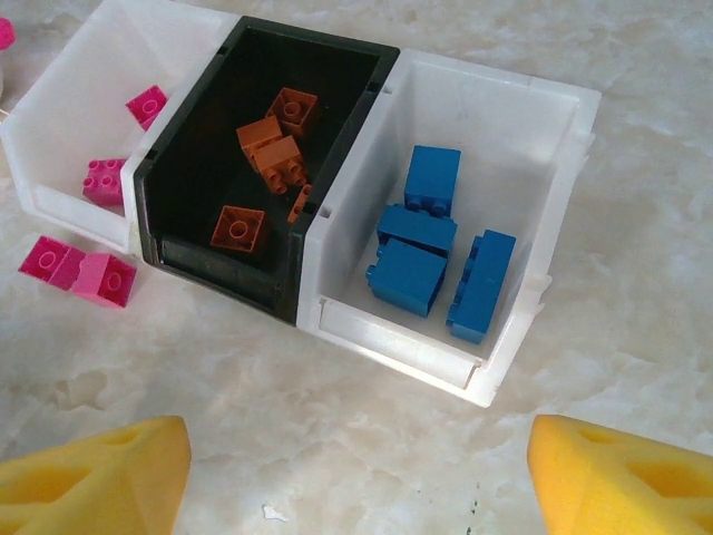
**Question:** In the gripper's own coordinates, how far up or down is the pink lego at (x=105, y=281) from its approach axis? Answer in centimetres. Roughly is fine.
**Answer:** down 7

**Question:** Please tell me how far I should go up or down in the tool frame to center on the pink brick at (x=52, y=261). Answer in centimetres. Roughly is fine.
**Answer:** down 6

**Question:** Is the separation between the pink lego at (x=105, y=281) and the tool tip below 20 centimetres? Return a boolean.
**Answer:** false

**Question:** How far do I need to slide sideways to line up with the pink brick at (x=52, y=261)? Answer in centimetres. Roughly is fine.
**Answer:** left 23

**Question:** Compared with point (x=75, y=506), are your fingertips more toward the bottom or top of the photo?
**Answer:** top

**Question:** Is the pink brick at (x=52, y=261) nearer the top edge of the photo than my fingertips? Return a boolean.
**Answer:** true

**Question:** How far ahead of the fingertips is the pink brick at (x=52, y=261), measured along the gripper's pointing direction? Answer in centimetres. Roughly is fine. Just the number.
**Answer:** 23

